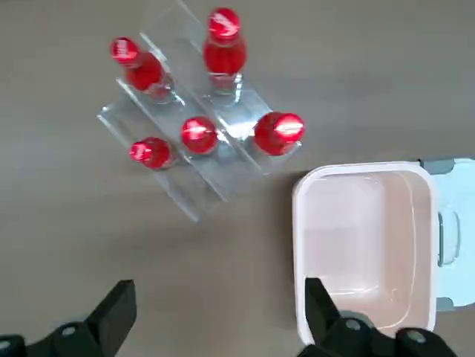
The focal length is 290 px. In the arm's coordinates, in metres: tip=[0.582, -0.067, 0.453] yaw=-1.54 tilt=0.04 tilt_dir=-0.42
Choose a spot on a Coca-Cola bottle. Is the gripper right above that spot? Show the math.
Coca-Cola bottle: pixel (145, 74)
Going straight down, the gripper lands at: (231, 189)
Offset right in the picture ≈ -0.105 m
Offset up in the picture ≈ 0.171 m
Picture right, in the arm's axes = (cos(yaw), sin(yaw)) = (cos(-1.54), sin(-1.54)) = (0.031, -1.000)
Picture up, in the arm's axes = (-sin(yaw), cos(yaw)) = (1.000, 0.031)
Move = offset right × picture right + offset up × picture up = -0.105 × (0.031, -1.000) + 0.171 × (1.000, 0.031) = (0.168, 0.110) m
Target = tip + move = (0.582, -0.067) + (0.168, 0.110) = (0.750, 0.043) m
Distance to move = √(0.168² + 0.110²) = 0.201 m
Lined up (within 0.02 m)? 0.201 ≥ 0.02, so no
